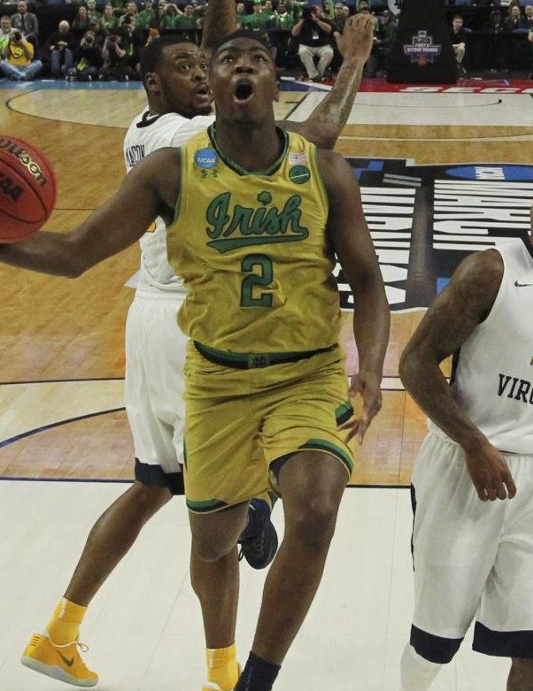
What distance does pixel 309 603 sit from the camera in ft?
12.0

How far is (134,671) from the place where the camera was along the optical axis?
4652 mm

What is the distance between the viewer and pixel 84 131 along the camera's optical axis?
1770cm

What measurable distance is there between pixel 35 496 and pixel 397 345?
3064mm

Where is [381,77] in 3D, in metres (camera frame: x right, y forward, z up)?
(2.09, 25.04, 4.88)

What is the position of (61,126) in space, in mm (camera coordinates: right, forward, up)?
(-2677, 18082, 2856)

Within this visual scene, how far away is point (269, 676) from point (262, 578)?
5.92ft

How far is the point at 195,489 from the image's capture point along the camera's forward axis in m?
3.88

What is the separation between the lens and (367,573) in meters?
5.43

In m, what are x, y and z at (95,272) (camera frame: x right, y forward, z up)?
(-1.32, 10.67, 0.57)

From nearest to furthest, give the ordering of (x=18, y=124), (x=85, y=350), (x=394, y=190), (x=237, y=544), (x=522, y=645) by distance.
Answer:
(x=522, y=645)
(x=237, y=544)
(x=85, y=350)
(x=394, y=190)
(x=18, y=124)

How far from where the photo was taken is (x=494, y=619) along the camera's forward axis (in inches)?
142

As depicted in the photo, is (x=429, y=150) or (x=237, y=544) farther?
(x=429, y=150)

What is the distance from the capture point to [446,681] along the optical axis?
14.9ft

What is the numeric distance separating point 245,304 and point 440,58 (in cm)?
2070

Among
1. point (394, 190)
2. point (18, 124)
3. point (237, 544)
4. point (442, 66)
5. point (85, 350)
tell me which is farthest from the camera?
point (442, 66)

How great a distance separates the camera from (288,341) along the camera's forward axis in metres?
3.79

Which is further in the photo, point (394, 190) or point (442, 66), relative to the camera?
point (442, 66)

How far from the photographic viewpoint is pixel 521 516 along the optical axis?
358 centimetres

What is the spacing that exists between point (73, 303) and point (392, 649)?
18.1 feet

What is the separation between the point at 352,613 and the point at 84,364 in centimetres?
363

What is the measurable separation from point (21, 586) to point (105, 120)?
14088mm
